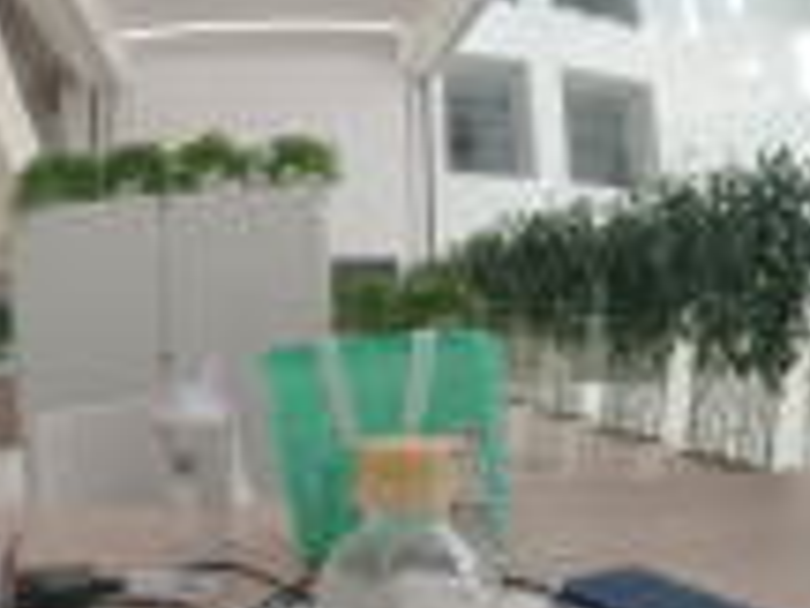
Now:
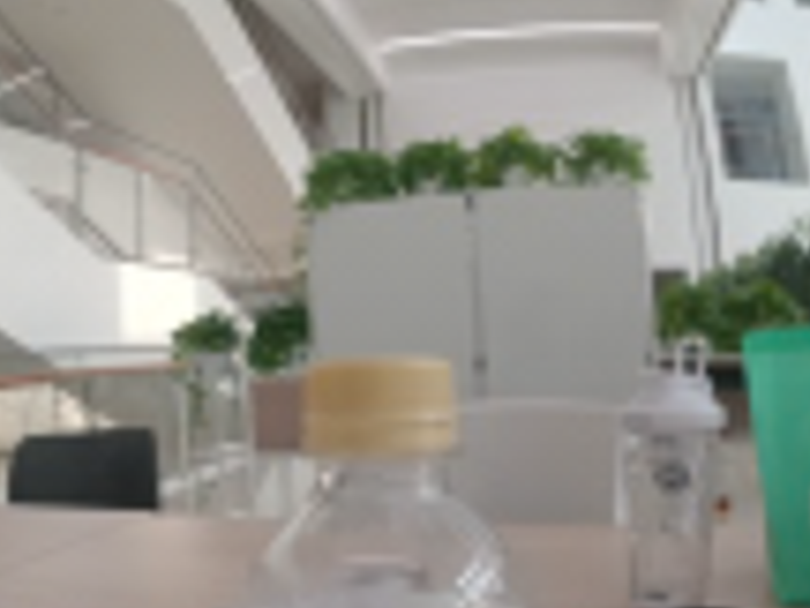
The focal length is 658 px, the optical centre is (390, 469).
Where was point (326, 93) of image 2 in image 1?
[63, 83]
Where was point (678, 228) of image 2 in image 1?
[394, 219]
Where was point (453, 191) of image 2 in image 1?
[151, 192]
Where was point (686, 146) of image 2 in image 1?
[410, 140]
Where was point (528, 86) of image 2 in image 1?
[259, 79]
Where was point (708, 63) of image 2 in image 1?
[446, 62]
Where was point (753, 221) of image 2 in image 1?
[467, 213]
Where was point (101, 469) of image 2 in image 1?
out of view
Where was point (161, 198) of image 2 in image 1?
out of view
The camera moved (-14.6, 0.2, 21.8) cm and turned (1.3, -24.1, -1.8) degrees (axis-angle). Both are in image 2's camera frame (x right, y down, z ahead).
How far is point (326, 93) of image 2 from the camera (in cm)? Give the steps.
Same point in image 1: (63, 83)
Lens distortion: too large to triangulate
Depth by eye ≈ 813.4 cm
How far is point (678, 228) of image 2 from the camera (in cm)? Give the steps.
Same point in image 1: (394, 219)
Lens distortion: too large to triangulate
Depth by eye ≈ 698.0 cm
